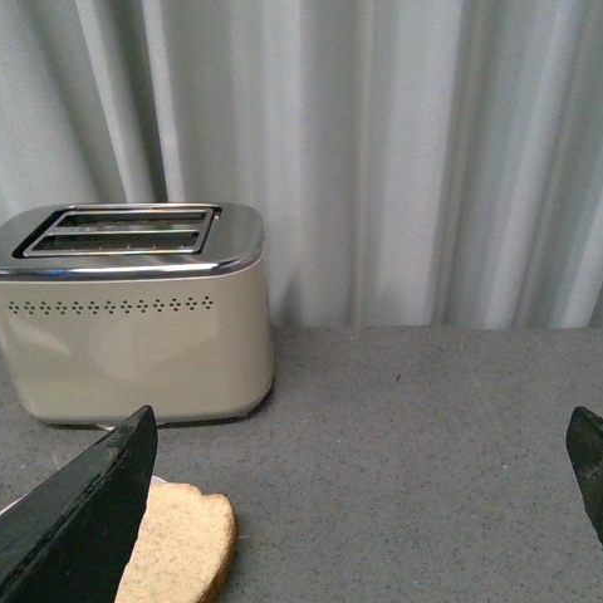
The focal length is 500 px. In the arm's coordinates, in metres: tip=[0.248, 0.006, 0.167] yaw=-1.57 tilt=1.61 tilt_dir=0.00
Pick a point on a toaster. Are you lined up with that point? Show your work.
Toaster: at (122, 308)
Where the gripper would land if lowered straight down: below the picture
Error right in the picture ≈ -0.169 m
Error up in the picture ≈ 0.287 m
Picture right, in the arm's axes = (cos(yaw), sin(yaw)) = (cos(-1.57), sin(-1.57)) = (0.001, -1.000)
Picture up, in the arm's axes = (-sin(yaw), cos(yaw)) = (1.000, 0.001)
Move = error right * picture right + error up * picture up = -0.169 * (0.001, -1.000) + 0.287 * (1.000, 0.001) = (0.287, 0.169) m
Goal = tip + move = (0.248, 0.006) + (0.287, 0.169) = (0.535, 0.175) m
Distance to move = sqrt(0.287^2 + 0.169^2) = 0.333 m
Lined up (within 0.02 m)? 0.333 >= 0.02, so no
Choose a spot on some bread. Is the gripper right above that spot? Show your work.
Bread: at (180, 562)
Where the gripper would land if lowered straight down: below the picture
Error right in the picture ≈ -0.106 m
Error up in the picture ≈ 0.142 m
Picture right, in the arm's axes = (cos(yaw), sin(yaw)) = (cos(-1.57), sin(-1.57)) = (0.001, -1.000)
Picture up, in the arm's axes = (-sin(yaw), cos(yaw)) = (1.000, 0.001)
Move = error right * picture right + error up * picture up = -0.106 * (0.001, -1.000) + 0.142 * (1.000, 0.001) = (0.142, 0.106) m
Goal = tip + move = (0.248, 0.006) + (0.142, 0.106) = (0.390, 0.112) m
Distance to move = sqrt(0.142^2 + 0.106^2) = 0.177 m
Lined up (within 0.02 m)? 0.177 >= 0.02, so no
